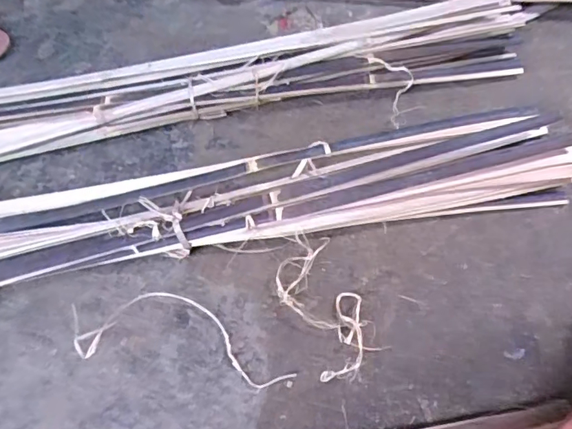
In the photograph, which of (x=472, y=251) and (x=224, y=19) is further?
(x=224, y=19)

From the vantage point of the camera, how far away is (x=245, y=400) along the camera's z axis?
23.53 inches

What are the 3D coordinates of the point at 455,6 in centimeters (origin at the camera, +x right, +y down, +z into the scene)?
(30.5, -37.6, 84.7)

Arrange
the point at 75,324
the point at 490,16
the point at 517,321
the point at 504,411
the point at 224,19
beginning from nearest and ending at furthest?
the point at 504,411
the point at 517,321
the point at 75,324
the point at 490,16
the point at 224,19

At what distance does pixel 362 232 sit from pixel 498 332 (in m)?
0.215

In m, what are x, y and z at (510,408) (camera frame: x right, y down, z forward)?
(0.250, 0.214, 0.551)

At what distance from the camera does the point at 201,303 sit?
674 mm

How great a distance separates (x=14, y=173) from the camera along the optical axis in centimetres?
84.4

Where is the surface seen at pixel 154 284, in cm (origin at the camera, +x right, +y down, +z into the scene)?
(-17.7, 9.4, 69.8)

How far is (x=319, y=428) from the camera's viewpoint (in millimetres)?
571

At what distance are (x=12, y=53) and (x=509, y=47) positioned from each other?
982 mm

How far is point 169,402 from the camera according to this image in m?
0.606

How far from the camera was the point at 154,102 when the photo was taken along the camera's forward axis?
83.4cm

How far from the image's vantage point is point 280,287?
25.82 inches

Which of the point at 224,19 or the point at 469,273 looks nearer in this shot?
the point at 469,273

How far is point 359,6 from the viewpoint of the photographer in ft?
3.253

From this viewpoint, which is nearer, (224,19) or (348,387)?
(348,387)

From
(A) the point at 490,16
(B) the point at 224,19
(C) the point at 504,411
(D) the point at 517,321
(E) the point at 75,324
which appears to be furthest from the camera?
(B) the point at 224,19

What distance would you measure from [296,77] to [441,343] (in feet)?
1.609

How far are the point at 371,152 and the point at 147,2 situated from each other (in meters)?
0.679

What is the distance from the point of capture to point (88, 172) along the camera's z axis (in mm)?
828

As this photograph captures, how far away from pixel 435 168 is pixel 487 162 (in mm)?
69

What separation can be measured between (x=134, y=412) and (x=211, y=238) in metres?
0.227
